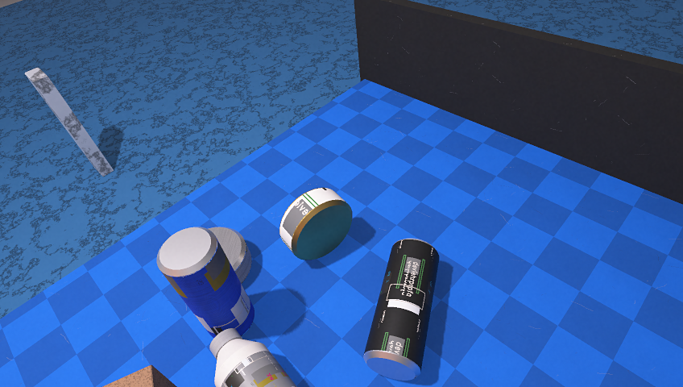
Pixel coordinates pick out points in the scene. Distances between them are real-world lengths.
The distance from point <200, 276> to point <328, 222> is 0.16 metres.
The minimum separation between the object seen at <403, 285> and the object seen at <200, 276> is 0.13 metres.
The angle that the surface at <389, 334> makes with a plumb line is 79 deg.
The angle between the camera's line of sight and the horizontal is 46 deg.
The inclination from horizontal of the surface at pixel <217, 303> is 90 deg.
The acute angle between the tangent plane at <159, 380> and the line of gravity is 0 deg.
